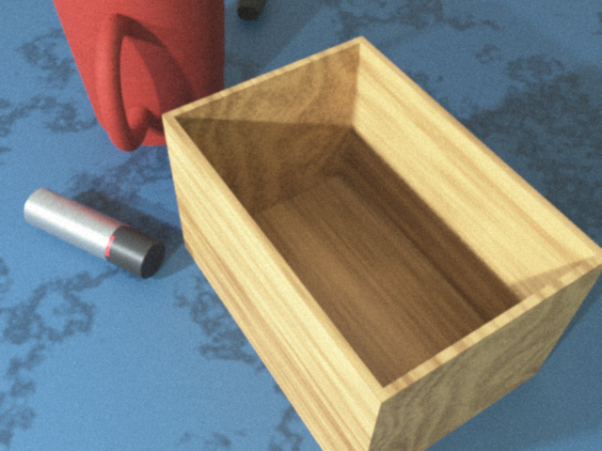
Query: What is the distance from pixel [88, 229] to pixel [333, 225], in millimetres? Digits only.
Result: 111
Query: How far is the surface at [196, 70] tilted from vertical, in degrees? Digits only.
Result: 4
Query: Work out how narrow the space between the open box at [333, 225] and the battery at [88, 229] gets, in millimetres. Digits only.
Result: 10
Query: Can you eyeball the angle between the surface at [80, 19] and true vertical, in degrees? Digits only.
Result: 3
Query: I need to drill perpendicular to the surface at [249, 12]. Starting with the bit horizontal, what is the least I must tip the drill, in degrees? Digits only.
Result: 1
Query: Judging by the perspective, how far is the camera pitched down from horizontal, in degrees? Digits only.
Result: 52
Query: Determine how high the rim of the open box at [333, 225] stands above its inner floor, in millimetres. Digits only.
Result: 79
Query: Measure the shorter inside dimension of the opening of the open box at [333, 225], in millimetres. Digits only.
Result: 85
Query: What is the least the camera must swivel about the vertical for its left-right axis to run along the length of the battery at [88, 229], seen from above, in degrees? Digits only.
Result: 28
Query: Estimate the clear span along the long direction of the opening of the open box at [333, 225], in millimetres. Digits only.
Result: 128
